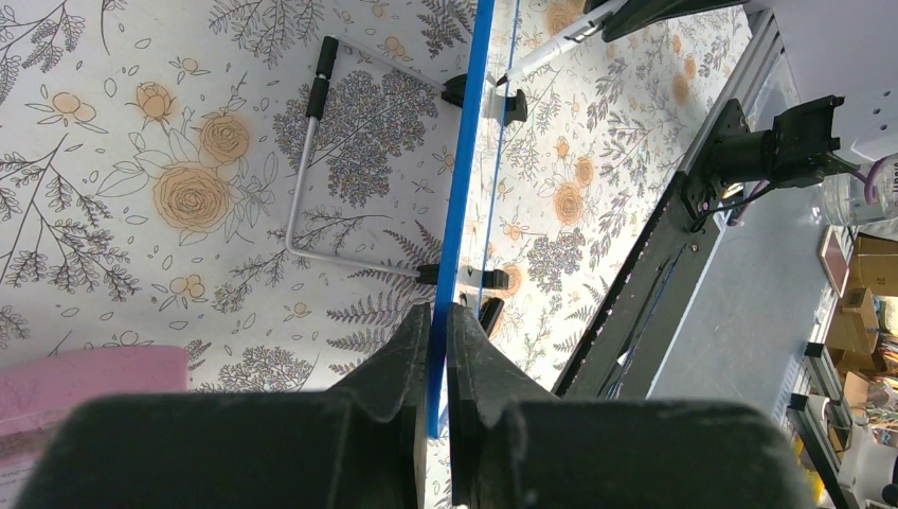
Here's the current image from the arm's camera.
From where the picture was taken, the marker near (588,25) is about 0.220 metres away.
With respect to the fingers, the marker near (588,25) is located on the right.
